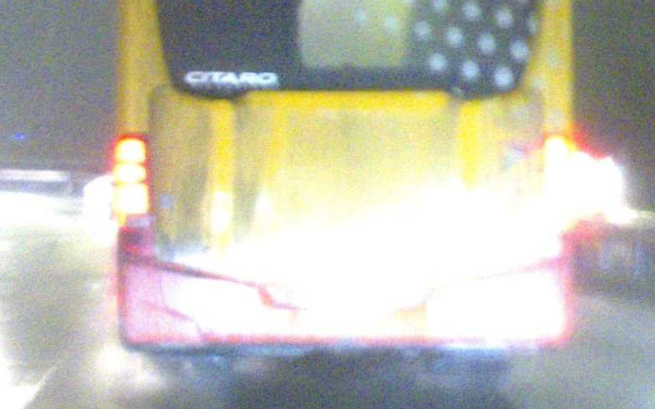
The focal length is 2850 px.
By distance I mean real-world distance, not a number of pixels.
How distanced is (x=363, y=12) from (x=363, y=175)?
851mm

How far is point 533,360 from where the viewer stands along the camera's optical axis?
1505 cm

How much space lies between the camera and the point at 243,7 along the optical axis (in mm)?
14967

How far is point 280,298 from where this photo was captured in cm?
1499

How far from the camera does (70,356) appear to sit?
14989mm

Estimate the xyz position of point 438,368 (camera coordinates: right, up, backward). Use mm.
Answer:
(584, -857, -15002)

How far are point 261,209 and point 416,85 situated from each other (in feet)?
3.43

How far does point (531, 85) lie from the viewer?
1499 centimetres

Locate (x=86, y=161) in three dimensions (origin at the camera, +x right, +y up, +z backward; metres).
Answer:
(-1.24, 0.22, -14.79)

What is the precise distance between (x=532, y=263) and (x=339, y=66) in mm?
1454

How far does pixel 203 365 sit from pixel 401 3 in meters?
2.15

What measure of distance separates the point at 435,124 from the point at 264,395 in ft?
5.49

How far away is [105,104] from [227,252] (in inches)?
39.2

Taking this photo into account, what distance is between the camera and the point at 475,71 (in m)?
15.0

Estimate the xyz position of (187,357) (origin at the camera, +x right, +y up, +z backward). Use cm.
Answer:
(-73, -80, -1506)

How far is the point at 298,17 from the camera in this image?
49.2 ft

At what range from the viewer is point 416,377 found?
15.0 meters

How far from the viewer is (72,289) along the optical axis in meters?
15.0
